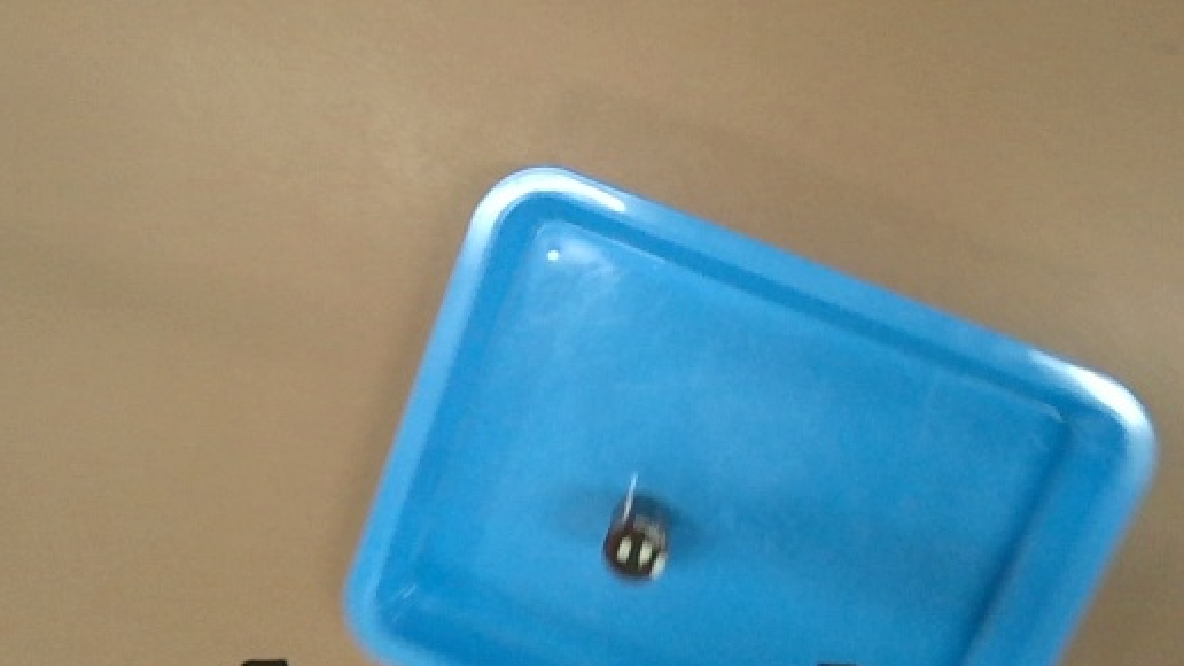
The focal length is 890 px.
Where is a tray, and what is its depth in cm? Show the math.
Location: (900, 483)
Edges: (412, 397), (1063, 649)
Size in the image = sqrt((1063 - 412)^2 + (649 - 397)^2) = 698 px
True size ≈ 33.5 cm
Distance = focal length * true size / size in the image = 890 * 33.5 / 698 = 42.7 cm
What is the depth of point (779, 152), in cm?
42.7
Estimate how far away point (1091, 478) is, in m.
0.417
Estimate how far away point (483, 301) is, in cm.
43.3
